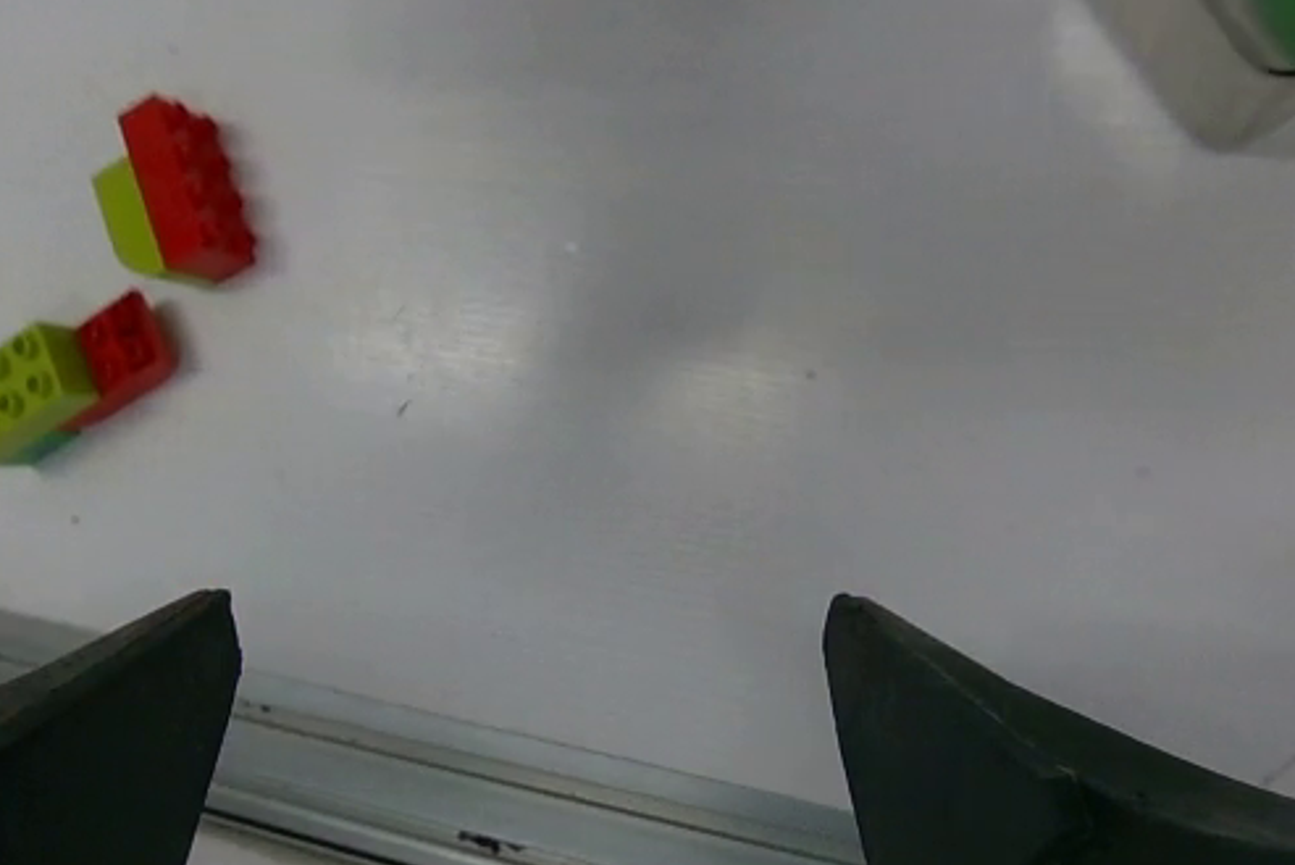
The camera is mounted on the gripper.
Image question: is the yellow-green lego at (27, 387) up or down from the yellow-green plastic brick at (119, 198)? down
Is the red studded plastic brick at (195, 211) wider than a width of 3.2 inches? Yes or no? No
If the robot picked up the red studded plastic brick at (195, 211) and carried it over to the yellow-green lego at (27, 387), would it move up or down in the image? down
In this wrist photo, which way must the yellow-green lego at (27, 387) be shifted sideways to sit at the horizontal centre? right
